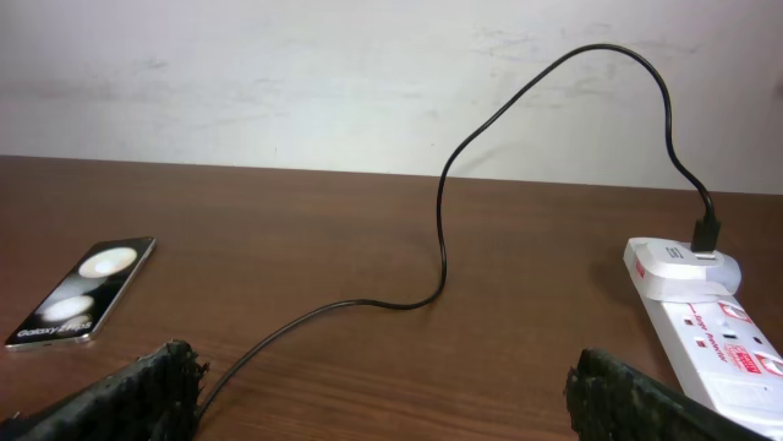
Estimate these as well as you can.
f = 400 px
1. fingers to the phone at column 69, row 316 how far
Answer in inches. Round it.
16 inches from the fingertips.
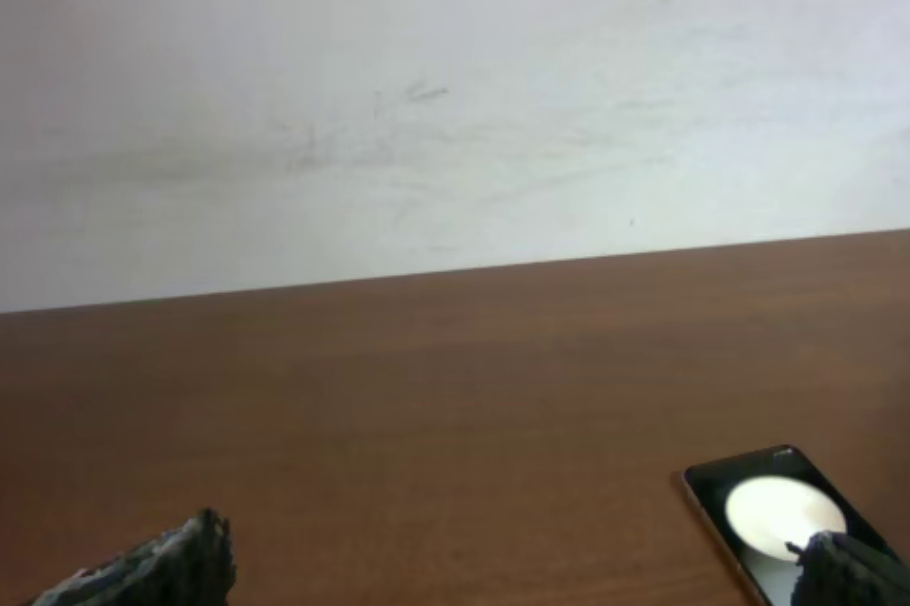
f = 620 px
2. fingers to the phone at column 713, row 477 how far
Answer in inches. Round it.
11 inches from the fingertips.
